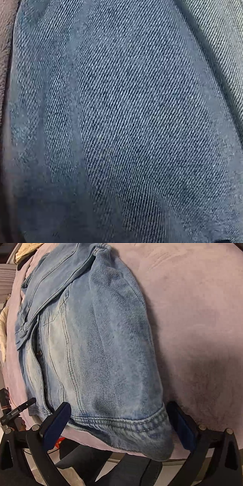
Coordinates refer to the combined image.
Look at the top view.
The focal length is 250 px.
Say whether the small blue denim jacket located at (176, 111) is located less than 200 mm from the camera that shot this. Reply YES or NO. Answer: YES
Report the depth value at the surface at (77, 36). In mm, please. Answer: roughly 95 mm
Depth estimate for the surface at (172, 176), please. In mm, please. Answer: roughly 88 mm
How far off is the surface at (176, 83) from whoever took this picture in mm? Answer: roughly 96 mm
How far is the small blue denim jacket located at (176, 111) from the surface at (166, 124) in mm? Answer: roughly 7 mm
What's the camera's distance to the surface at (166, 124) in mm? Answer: roughly 92 mm
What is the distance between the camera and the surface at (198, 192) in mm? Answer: roughly 89 mm
